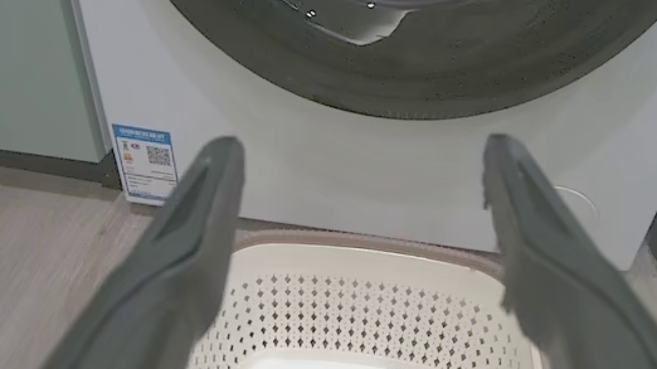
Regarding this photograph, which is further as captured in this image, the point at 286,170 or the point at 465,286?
the point at 286,170

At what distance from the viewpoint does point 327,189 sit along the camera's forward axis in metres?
0.709

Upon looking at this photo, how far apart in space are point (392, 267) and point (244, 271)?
0.135m

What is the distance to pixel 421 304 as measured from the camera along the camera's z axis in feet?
1.968

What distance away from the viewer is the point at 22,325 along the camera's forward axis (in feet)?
2.352

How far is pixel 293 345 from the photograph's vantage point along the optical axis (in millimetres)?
650

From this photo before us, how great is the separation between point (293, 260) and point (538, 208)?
51.9cm

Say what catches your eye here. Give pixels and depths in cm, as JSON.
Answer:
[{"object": "machine", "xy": [170, 73], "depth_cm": 63.5}, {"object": "basket", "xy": [361, 302], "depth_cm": 61.7}]

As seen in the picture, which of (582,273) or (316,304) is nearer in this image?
(582,273)

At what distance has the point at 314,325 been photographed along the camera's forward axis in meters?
0.639

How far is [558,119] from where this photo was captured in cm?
57.8

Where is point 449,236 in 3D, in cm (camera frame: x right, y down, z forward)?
(14.1, 5.9, 72.1)

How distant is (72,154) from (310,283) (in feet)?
1.130

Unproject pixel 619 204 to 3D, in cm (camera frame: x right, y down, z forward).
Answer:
(30.7, 2.3, 63.7)

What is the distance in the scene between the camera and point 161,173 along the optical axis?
0.742 metres

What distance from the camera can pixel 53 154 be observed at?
0.764m

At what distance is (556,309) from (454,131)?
1.816ft
